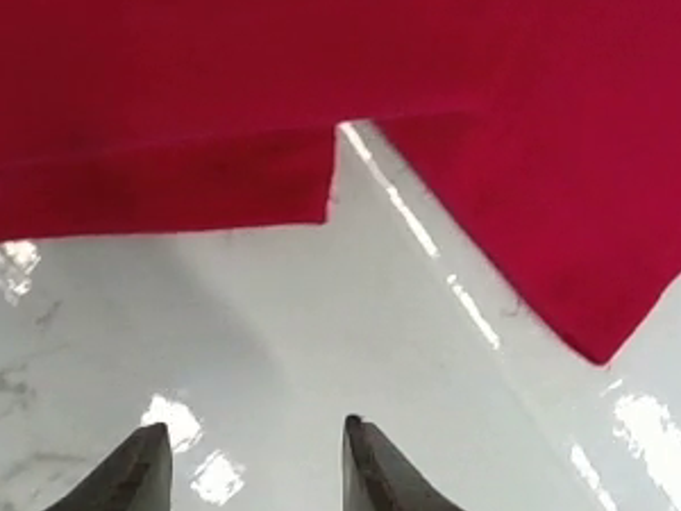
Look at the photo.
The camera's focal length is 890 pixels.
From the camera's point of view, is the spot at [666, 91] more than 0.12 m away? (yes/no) Yes.
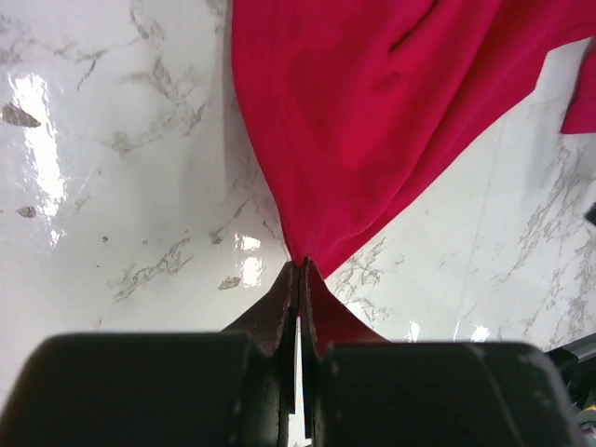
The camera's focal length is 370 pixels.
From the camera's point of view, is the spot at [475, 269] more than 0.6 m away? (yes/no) No.
